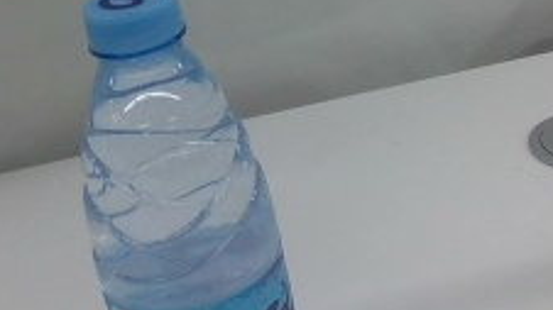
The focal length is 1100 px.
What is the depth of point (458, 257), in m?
0.49
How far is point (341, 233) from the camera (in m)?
0.52
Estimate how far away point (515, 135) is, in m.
0.57
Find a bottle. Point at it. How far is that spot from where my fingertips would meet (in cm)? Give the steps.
Where the fingertips would meet: pixel (320, 299), depth ≈ 11.9 cm
Bottle: pixel (179, 211), depth ≈ 37.2 cm
Forward = object depth − fingertip depth = 37.2 − 11.9 = 25.3 cm
Right of the fingertips ≈ -3.2 cm
Down from the fingertips ≈ 3.9 cm
Distance = √(forward² + right² + down²) = √(25.3² + (-3.2)² + 3.9²) = 25.8 cm
